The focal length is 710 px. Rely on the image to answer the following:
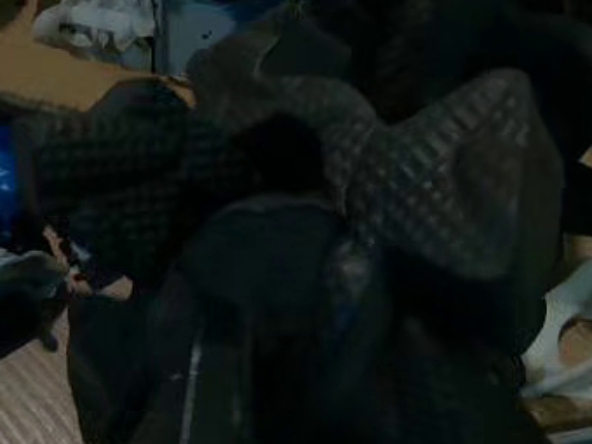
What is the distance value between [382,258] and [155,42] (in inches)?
6.52

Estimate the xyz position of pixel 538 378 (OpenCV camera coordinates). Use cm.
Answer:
(6.2, 4.0, 18.5)

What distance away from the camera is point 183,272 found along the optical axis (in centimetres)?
10.5

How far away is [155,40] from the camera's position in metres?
0.230

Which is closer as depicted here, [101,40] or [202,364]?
[202,364]

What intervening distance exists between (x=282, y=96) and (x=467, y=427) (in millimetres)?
58

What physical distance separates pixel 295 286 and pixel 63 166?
41mm

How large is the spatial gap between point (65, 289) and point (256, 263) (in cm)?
11.1

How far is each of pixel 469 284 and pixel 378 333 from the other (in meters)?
0.013

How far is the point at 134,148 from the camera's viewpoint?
0.356 feet

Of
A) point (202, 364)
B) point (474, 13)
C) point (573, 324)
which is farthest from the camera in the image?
point (573, 324)

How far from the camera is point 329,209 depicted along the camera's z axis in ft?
0.319

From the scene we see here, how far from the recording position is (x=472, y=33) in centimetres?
14.0

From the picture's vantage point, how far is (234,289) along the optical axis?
0.095m

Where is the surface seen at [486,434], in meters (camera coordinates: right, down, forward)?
(0.020, 0.022, 0.074)

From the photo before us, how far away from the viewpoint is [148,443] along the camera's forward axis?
0.253 feet

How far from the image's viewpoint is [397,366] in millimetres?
88

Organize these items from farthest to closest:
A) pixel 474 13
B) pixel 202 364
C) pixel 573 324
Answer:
pixel 573 324 → pixel 474 13 → pixel 202 364

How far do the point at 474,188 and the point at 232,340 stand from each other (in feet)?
0.115

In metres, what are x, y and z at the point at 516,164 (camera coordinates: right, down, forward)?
(0.027, -0.007, 0.088)

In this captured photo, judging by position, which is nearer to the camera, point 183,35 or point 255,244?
point 255,244

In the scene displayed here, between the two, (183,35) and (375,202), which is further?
(183,35)

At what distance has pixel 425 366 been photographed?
0.083 metres
